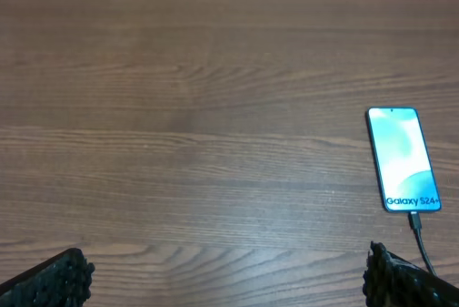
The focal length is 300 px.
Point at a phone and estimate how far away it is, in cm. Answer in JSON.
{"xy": [409, 190], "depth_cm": 39.9}
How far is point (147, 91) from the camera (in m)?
0.466
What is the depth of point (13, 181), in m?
0.411
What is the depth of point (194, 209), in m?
0.397
